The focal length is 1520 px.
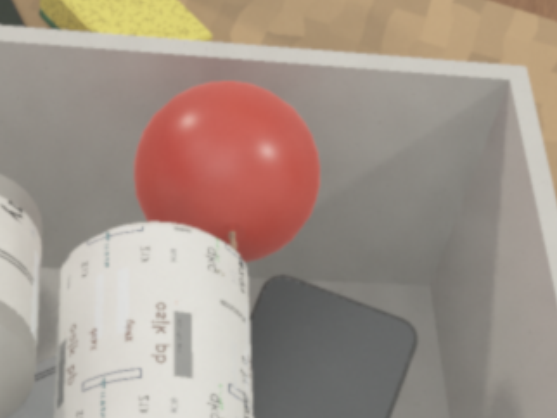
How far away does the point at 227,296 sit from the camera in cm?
62.4

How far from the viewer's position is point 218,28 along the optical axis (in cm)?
97.1

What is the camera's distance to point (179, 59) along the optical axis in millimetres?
710

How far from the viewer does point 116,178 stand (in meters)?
0.772

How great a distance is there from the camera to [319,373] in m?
0.654
